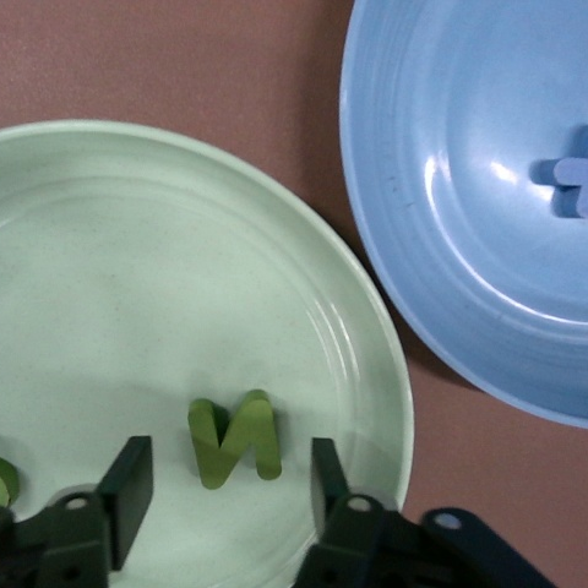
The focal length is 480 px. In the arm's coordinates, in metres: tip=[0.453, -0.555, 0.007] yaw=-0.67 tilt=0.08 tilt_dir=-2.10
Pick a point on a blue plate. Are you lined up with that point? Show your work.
Blue plate: at (469, 92)
Where the gripper would land: (230, 476)
Error right in the image ≈ 0.079 m
Error up in the image ≈ 0.127 m
Image right, in the arm's axes = (cos(yaw), sin(yaw)) = (cos(-0.67), sin(-0.67)) = (0.784, -0.621)
Image up, in the arm's axes = (-sin(yaw), cos(yaw)) = (0.621, 0.784)
Move = error right × image right + error up × image up = 0.079 × (0.784, -0.621) + 0.127 × (0.621, 0.784) = (0.141, 0.051) m
Target = tip + move = (0.453, -0.555) + (0.141, 0.051) = (0.594, -0.504) m
Distance to move = √(0.141² + 0.051²) = 0.150 m
Lined up (within 0.02 m)? 0.150 ≥ 0.02, so no
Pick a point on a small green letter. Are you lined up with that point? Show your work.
Small green letter: at (222, 441)
Where the gripper would land: (230, 476)
Error right in the image ≈ -0.003 m
Error up in the image ≈ 0.013 m
Image right, in the arm's axes = (cos(yaw), sin(yaw)) = (cos(-0.67), sin(-0.67)) = (0.784, -0.621)
Image up, in the arm's axes = (-sin(yaw), cos(yaw)) = (0.621, 0.784)
Move = error right × image right + error up × image up = -0.003 × (0.784, -0.621) + 0.013 × (0.621, 0.784) = (0.006, 0.012) m
Target = tip + move = (0.453, -0.555) + (0.006, 0.012) = (0.459, -0.543) m
Distance to move = √(0.006² + 0.012²) = 0.013 m
Lined up (within 0.02 m)? 0.013 < 0.02, so yes
